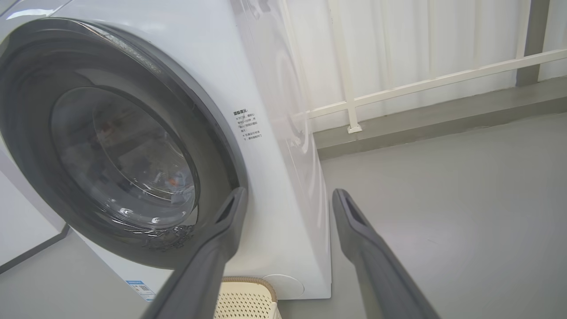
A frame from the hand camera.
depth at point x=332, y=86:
117.1 centimeters
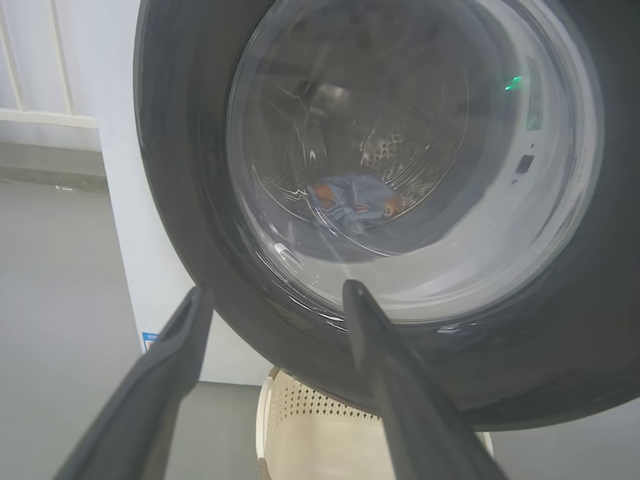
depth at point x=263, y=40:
31.9 centimeters
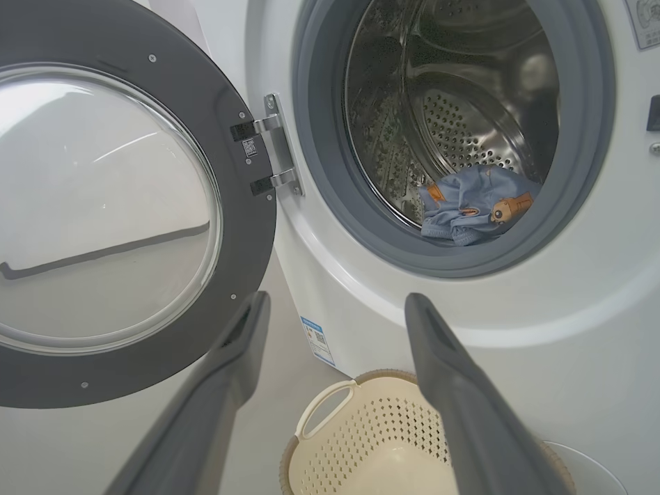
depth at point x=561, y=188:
27.1 centimeters
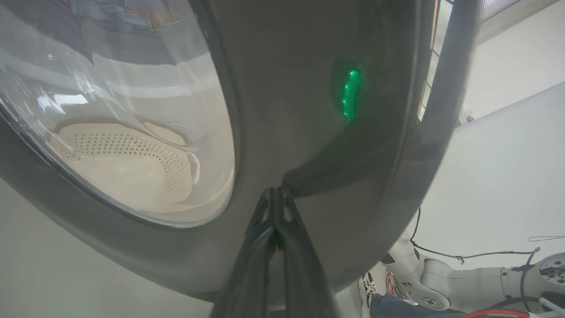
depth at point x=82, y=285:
44.1 centimeters
